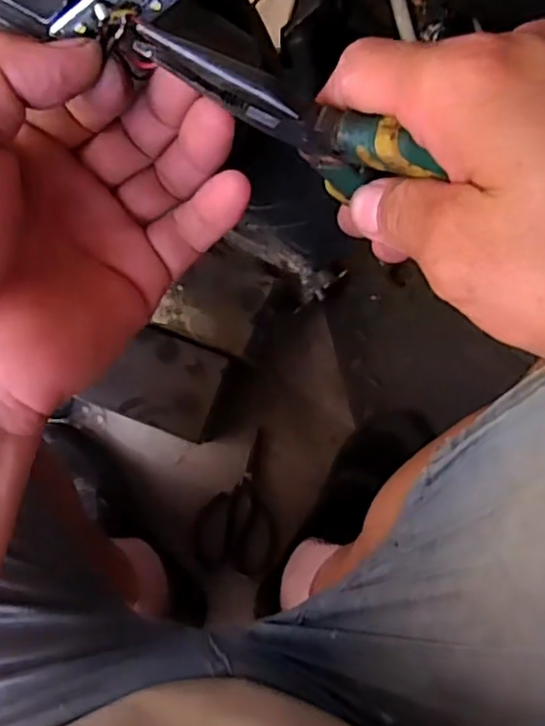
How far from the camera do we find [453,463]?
1.419ft

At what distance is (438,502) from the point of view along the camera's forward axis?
16.90 inches

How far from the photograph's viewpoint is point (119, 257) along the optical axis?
244 millimetres

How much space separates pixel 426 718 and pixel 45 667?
0.236 m

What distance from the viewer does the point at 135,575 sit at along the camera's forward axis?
642mm

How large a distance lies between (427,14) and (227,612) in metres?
0.773

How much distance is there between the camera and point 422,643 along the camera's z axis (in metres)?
0.417

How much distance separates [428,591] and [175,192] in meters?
0.292

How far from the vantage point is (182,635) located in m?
0.499

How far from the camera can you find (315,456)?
80.4 centimetres

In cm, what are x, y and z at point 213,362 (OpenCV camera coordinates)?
(-6.3, -0.3, 70.7)

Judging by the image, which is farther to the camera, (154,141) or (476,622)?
(476,622)

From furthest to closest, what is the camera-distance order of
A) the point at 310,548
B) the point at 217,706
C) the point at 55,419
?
the point at 55,419
the point at 310,548
the point at 217,706

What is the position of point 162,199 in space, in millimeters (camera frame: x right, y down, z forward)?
(-43, -65, 256)

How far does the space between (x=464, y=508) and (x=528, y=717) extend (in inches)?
4.56

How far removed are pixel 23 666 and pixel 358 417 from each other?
479mm

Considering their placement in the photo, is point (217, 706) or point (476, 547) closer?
point (217, 706)

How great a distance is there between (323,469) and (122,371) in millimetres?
266

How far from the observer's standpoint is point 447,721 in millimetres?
410

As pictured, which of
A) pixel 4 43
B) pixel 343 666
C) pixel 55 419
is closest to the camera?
pixel 4 43

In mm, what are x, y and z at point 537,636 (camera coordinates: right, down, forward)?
(143, 147, 376)

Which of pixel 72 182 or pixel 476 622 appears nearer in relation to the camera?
pixel 72 182

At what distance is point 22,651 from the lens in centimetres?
42.5
